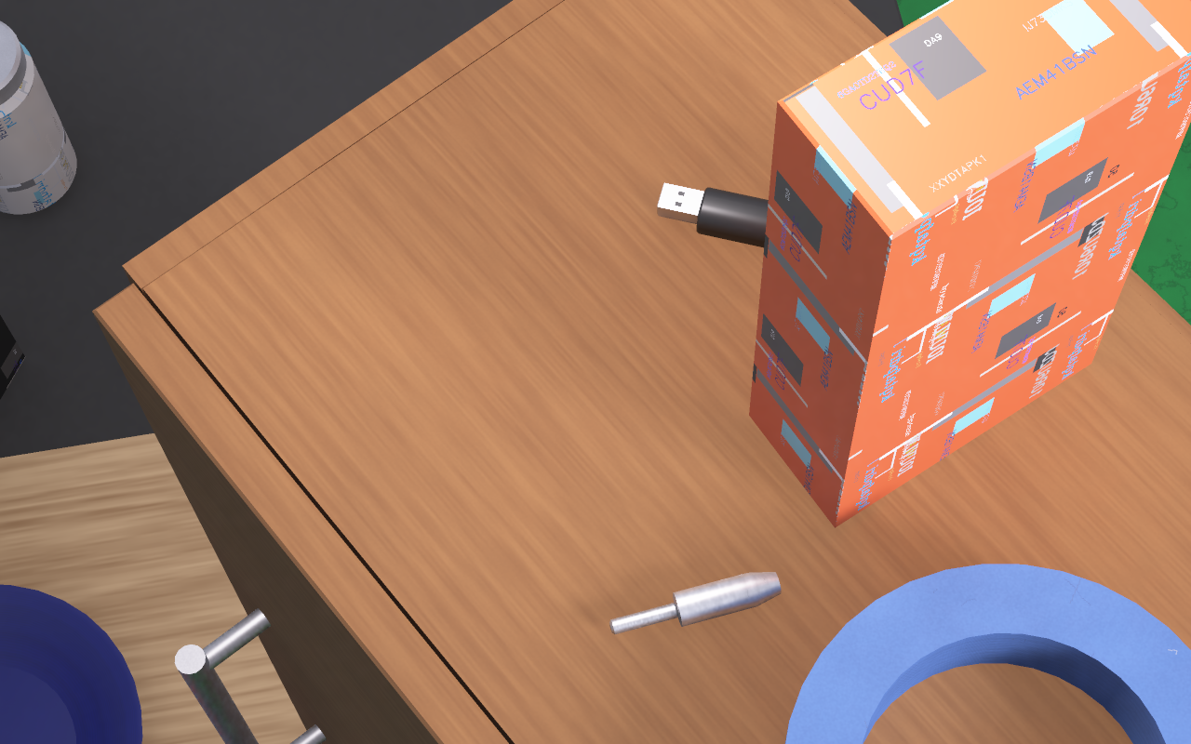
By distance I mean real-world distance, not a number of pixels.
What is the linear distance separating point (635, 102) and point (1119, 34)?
20.8 centimetres

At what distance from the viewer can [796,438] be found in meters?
0.57

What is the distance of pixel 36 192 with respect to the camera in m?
1.24

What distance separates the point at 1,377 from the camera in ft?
3.94

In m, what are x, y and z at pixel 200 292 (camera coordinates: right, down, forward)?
(-0.111, -0.022, 0.620)

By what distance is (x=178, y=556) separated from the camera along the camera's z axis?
1.17 meters

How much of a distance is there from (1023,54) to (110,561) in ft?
2.65

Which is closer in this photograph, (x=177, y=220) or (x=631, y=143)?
(x=631, y=143)

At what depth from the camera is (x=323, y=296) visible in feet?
2.03

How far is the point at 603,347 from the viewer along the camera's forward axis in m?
0.61

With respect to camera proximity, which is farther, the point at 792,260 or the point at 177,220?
the point at 177,220

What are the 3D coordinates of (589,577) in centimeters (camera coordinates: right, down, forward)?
(-0.2, 5.4, 58.0)

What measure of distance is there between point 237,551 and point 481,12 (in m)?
0.67

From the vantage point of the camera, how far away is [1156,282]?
206.9 cm

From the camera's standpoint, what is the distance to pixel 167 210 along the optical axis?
1.26 m

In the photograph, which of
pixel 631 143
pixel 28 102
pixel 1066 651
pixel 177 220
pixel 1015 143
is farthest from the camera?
pixel 177 220

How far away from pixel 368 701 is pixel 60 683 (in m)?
0.53

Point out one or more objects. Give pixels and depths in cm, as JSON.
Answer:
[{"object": "plug", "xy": [706, 602], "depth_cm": 56.7}]
